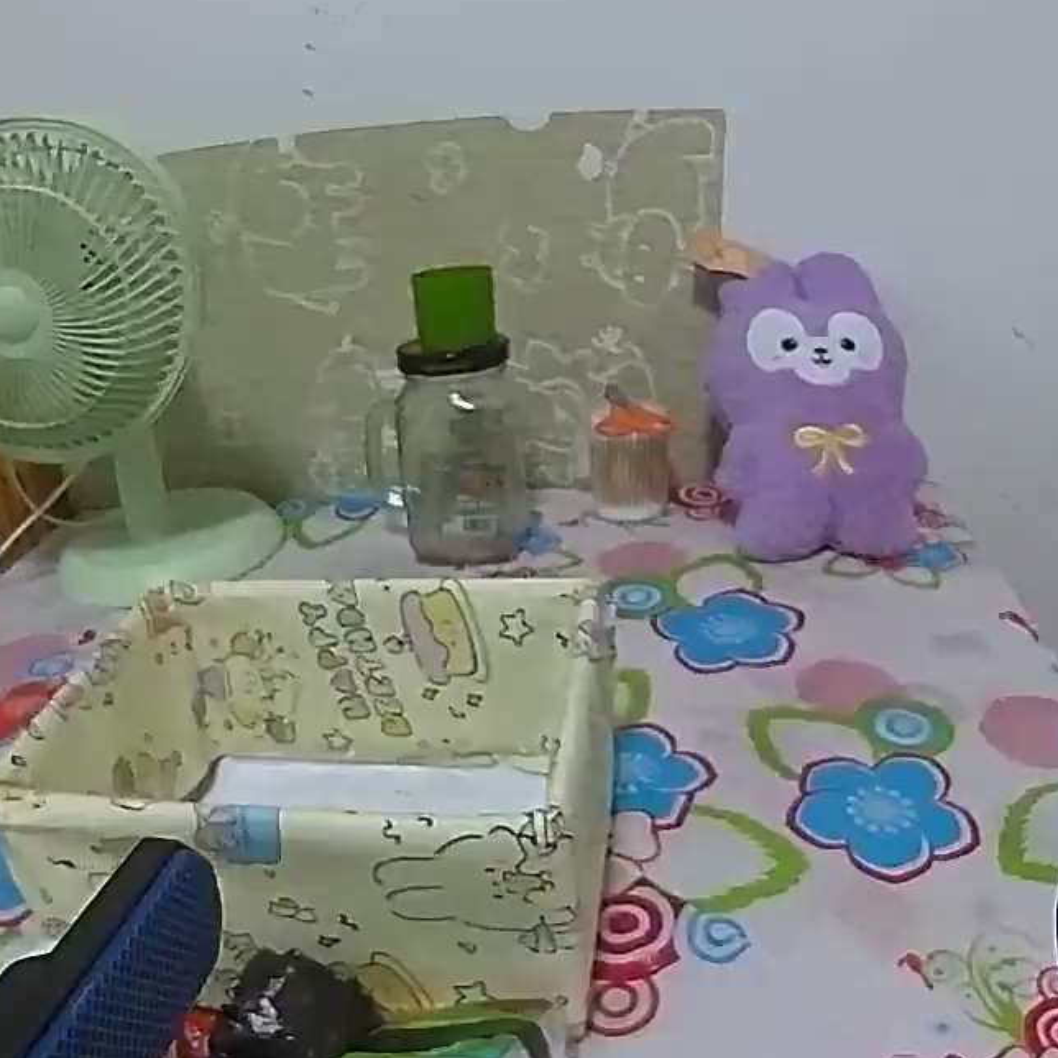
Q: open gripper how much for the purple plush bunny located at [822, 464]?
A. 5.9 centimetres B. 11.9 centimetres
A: B
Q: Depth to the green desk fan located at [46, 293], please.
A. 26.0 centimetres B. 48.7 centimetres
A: B
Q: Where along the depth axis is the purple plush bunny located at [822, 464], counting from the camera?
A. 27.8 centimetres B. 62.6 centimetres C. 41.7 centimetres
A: B
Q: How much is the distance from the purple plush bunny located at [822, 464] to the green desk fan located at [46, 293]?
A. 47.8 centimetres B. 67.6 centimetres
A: A
